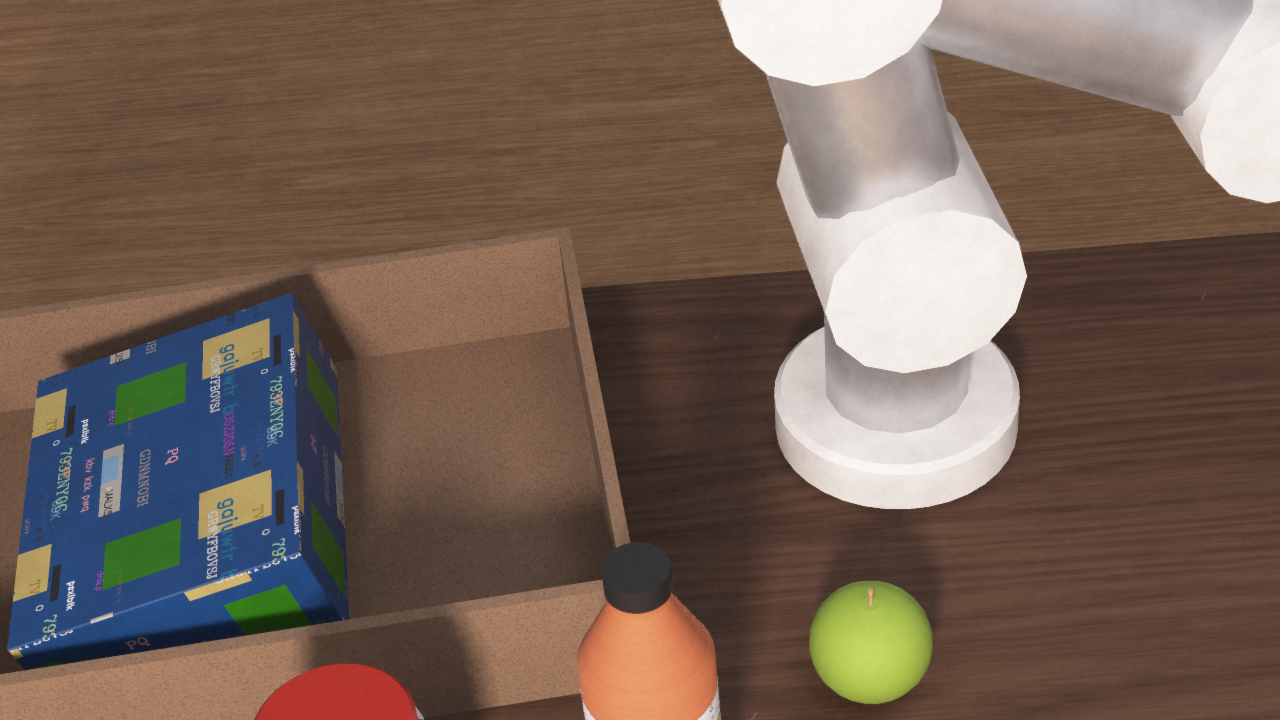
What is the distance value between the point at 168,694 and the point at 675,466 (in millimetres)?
325

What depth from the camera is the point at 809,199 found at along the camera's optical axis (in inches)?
43.28

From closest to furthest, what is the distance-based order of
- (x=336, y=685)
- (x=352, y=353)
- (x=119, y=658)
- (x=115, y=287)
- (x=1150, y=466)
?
(x=336, y=685)
(x=119, y=658)
(x=1150, y=466)
(x=352, y=353)
(x=115, y=287)

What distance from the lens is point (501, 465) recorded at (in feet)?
4.009

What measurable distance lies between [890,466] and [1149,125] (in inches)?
71.20

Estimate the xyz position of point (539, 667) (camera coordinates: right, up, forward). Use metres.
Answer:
(-0.052, -0.159, 1.075)

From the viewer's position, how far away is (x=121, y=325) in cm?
126.1

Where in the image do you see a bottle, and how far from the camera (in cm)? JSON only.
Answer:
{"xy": [646, 646], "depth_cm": 90.3}

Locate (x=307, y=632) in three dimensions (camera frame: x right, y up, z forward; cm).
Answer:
(-16.6, -13.6, 103.8)

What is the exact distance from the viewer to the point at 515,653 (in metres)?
1.065

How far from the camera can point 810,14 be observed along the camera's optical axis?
0.960 meters

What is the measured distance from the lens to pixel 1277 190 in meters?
1.106

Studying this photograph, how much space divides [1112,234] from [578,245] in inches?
27.05

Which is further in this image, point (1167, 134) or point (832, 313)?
point (1167, 134)

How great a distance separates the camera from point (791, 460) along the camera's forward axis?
1198mm

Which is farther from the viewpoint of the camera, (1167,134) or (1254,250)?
(1167,134)

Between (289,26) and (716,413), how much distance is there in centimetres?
210.2

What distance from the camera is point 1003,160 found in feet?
9.180
